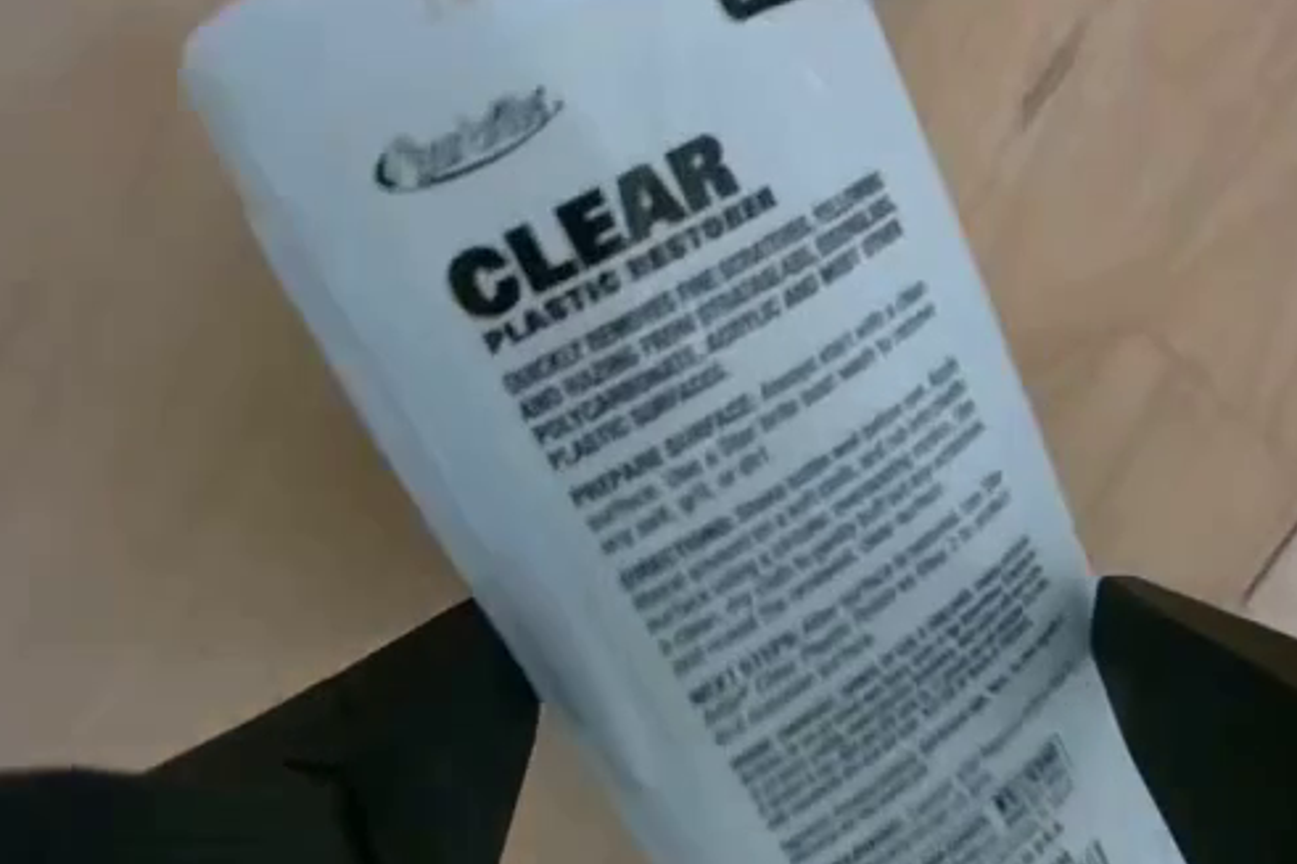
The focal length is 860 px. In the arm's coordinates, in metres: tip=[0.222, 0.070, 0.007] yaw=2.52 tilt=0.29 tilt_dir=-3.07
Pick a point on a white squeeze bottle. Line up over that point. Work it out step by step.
White squeeze bottle: pixel (725, 487)
Going straight down, the gripper lands at: (833, 612)
Gap right in the picture ~ -0.019 m
Gap up in the picture ~ 0.021 m
Picture right, in the arm's axes = (cos(yaw), sin(yaw)) = (cos(2.52), sin(2.52)) = (-0.813, 0.582)
Picture up, in the arm's axes = (-sin(yaw), cos(yaw)) = (-0.582, -0.813)
Move = gap right * picture right + gap up * picture up = -0.019 * (-0.813, 0.582) + 0.021 * (-0.582, -0.813) = (0.003, -0.028) m
New position = tip + move = (0.222, 0.070) + (0.003, -0.028) = (0.225, 0.042) m
Distance to move = sqrt(0.003**2 + (-0.028)**2) = 0.028 m
Already lined up (within 0.02 m)? 0.028 >= 0.02, so no
